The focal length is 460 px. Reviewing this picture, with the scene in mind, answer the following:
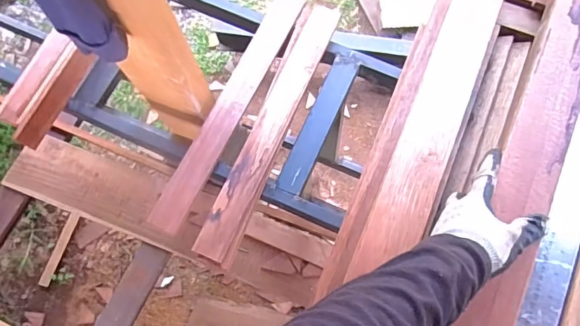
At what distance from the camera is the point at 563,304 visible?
17.51 inches

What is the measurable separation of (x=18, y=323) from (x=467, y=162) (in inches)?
84.04

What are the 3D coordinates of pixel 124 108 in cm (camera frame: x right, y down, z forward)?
(-79.6, -26.1, 226.2)

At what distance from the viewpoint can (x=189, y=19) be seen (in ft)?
7.738

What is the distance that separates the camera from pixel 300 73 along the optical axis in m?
0.997

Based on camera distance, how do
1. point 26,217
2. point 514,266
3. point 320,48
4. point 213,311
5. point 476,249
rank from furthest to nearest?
point 26,217, point 213,311, point 320,48, point 514,266, point 476,249

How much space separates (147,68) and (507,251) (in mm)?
739

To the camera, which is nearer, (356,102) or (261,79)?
(261,79)

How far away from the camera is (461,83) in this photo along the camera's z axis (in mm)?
584

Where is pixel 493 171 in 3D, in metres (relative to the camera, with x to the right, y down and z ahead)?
(0.220, 0.009, 0.481)

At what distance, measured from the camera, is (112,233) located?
2.115m

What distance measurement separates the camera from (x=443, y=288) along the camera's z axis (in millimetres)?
358

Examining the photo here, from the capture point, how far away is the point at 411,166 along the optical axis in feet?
1.813

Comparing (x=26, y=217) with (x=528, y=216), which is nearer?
(x=528, y=216)

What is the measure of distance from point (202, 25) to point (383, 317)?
2254 mm

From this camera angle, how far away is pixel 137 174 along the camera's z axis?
4.537 feet

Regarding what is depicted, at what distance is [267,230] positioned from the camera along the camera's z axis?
129.3 centimetres

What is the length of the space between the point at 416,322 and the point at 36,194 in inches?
53.60

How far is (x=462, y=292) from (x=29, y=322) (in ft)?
7.034

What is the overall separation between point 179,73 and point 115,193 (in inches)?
25.75

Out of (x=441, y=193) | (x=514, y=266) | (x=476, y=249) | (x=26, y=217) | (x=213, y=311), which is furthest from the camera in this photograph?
(x=26, y=217)

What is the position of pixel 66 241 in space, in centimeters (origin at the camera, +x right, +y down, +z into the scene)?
(-99.2, 35.1, 206.4)

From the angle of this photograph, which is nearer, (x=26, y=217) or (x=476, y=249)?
(x=476, y=249)
